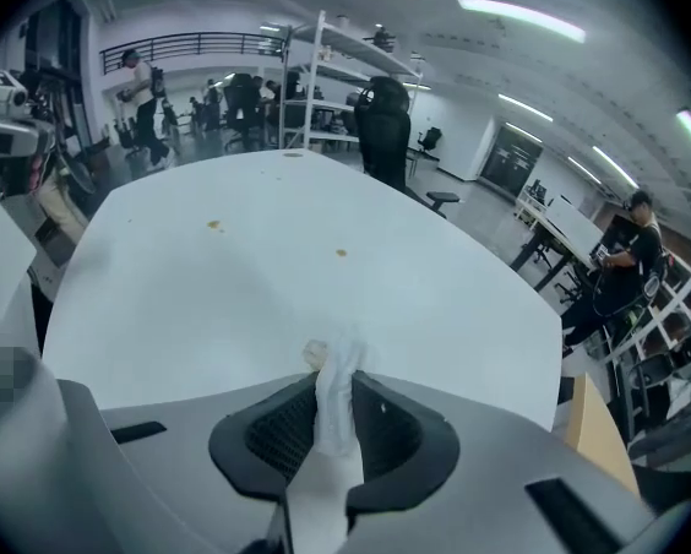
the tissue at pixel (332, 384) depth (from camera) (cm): 10.0
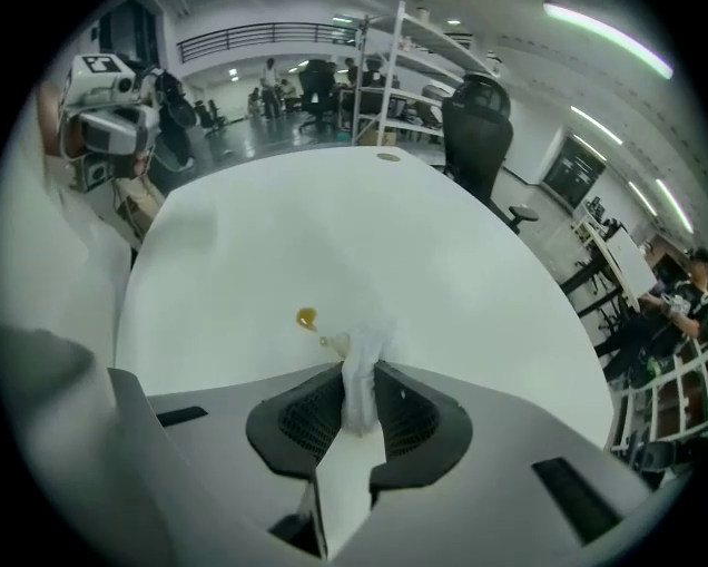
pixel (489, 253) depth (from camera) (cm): 18.4
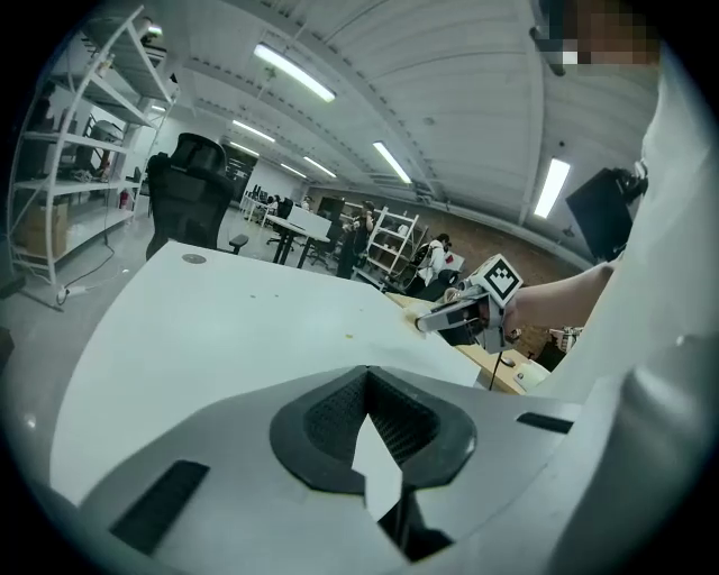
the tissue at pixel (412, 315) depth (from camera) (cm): 28.1
